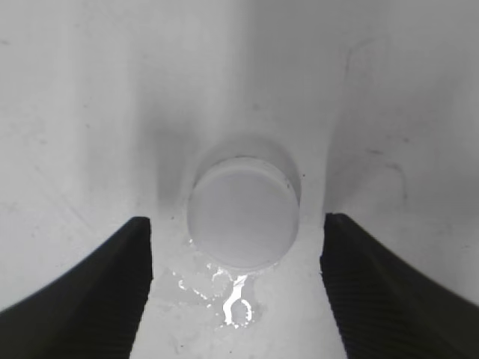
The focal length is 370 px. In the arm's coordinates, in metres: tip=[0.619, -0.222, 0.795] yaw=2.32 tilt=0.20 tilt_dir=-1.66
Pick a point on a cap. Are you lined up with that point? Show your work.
Cap: pixel (242, 216)
Going straight down, the gripper lands at: (240, 231)
Gap right in the picture ≈ 0.000 m
Gap up in the picture ≈ 0.006 m
Picture right, in the arm's axes = (cos(yaw), sin(yaw)) = (cos(2.32), sin(2.32)) = (-0.681, 0.732)
Picture up, in the arm's axes = (-sin(yaw), cos(yaw)) = (-0.732, -0.681)
Move = gap right × picture right + gap up × picture up = 0.000 × (-0.681, 0.732) + 0.006 × (-0.732, -0.681) = (-0.004, -0.004) m
Target = tip + move = (0.619, -0.222) + (-0.004, -0.004) = (0.615, -0.226) m
Distance to move = √((-0.004)² + (-0.004)²) = 0.006 m
Lined up (within 0.02 m)? 0.006 < 0.02, so yes
